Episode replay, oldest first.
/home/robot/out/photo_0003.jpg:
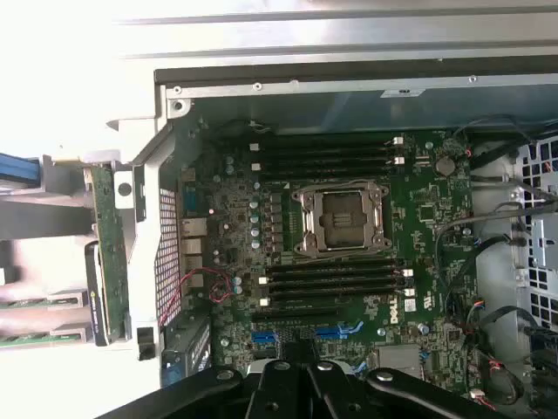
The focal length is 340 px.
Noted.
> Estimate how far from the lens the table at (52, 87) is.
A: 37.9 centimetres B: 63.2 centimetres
A
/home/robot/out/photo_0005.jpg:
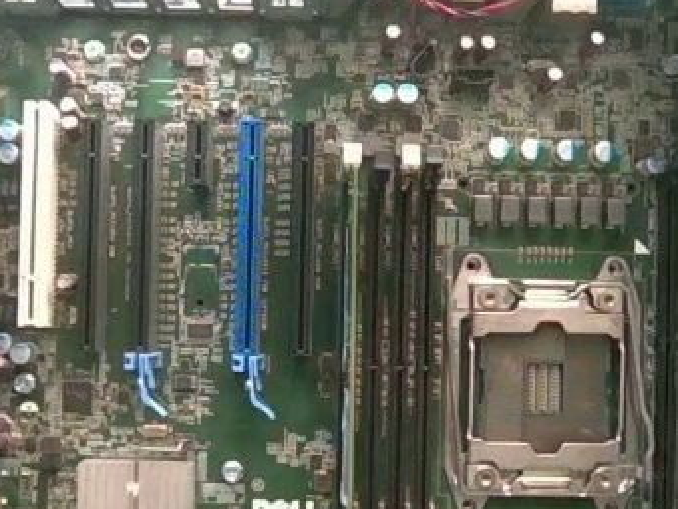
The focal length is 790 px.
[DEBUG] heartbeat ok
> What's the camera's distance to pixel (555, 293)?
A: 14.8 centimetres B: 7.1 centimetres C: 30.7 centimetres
C
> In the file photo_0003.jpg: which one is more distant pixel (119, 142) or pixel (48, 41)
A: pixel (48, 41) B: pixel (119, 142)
A
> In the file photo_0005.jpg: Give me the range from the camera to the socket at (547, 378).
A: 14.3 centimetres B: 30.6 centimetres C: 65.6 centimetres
B
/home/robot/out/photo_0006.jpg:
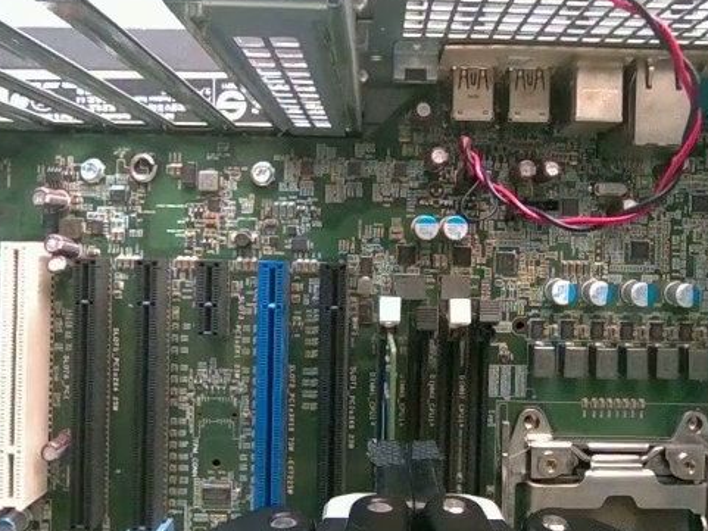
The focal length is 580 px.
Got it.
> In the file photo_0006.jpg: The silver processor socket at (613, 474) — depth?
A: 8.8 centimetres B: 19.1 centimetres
B
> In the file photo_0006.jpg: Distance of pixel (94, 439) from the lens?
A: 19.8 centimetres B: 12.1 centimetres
A
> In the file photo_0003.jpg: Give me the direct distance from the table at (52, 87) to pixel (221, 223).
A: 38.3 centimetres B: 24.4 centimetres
B
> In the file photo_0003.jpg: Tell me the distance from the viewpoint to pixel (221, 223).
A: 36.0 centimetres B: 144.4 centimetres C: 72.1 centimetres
A
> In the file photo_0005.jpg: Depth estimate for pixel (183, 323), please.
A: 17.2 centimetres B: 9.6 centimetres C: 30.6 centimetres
C
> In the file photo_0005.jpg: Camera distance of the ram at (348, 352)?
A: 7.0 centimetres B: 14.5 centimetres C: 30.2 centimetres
C
